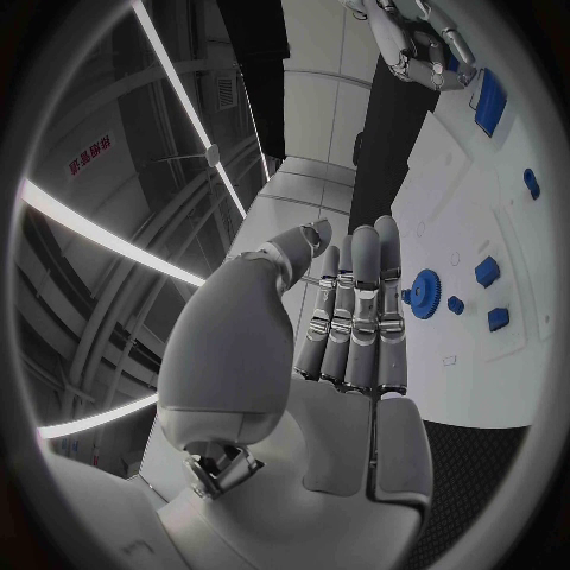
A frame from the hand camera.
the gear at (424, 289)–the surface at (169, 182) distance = 3.01 m
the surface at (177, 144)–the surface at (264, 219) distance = 2.01 m
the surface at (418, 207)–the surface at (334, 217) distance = 1.65 m
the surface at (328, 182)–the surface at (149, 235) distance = 2.39 m
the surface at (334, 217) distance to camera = 1.76 m
